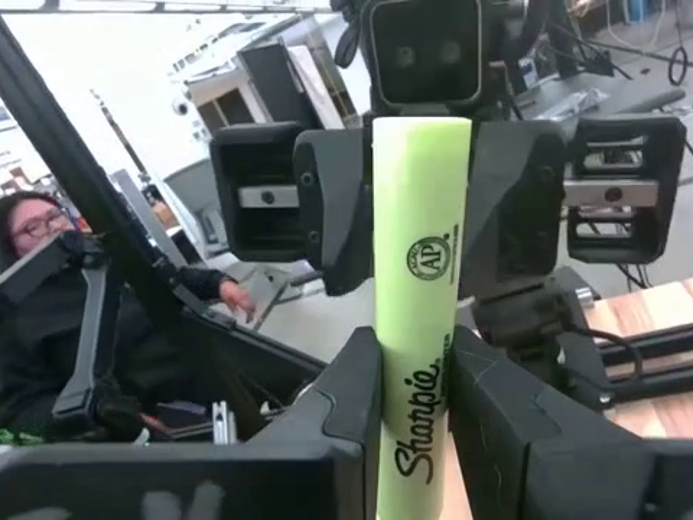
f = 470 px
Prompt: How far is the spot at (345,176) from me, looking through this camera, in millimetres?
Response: 168

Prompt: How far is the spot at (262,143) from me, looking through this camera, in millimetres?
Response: 201

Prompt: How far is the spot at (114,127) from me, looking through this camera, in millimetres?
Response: 3791

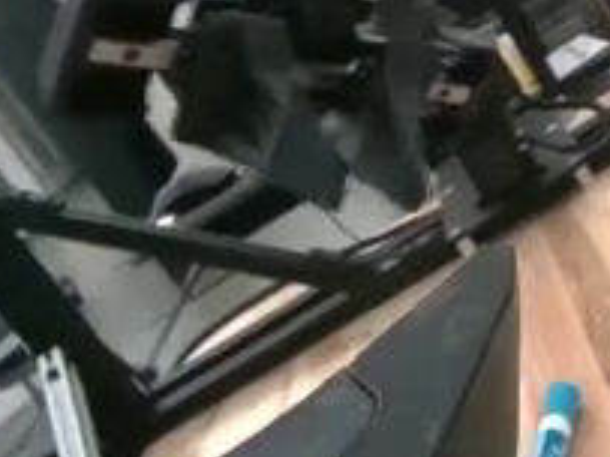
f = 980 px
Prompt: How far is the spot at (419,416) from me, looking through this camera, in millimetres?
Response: 70

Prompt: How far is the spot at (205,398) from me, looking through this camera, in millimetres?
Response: 830

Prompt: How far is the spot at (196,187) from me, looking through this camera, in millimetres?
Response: 1254

